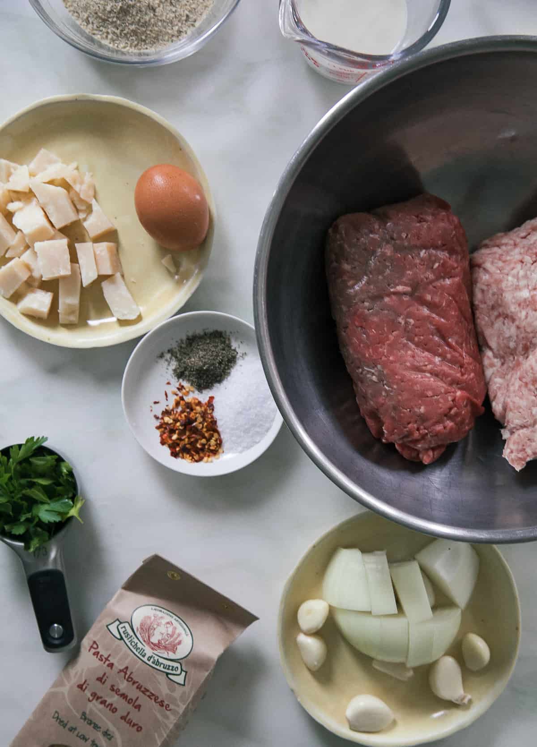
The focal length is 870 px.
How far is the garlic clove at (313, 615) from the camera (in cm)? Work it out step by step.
Edges: (311, 599), (311, 635)
Physical span ≈ 2.3 cm
Span in the image = 635 − 599 = 36 px
Distance from the camera = focal length × physical span / span in the image = 870 × 2.3 / 36 = 55.6 cm
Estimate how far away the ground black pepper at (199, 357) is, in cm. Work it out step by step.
Edges: (176, 380), (230, 338)
Physical span ≈ 4.5 cm
Span in the image = √((230 − 176)² + (380 − 338)²) = 68 px
Distance from the camera = focal length × physical span / span in the image = 870 × 4.5 / 68 = 57.6 cm
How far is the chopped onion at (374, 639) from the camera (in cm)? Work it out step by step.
Edges: (332, 617), (408, 622)
Physical span ≈ 4.9 cm
Span in the image = √((408 − 332)² + (622 − 617)²) = 76 px
Distance from the camera = focal length × physical span / span in the image = 870 × 4.9 / 76 = 56.1 cm
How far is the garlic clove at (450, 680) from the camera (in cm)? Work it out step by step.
Edges: (445, 655), (462, 706)
Physical span ≈ 3.5 cm
Span in the image = √((462 − 445)² + (706 − 655)²) = 54 px
Distance from the camera = focal length × physical span / span in the image = 870 × 3.5 / 54 = 56.4 cm
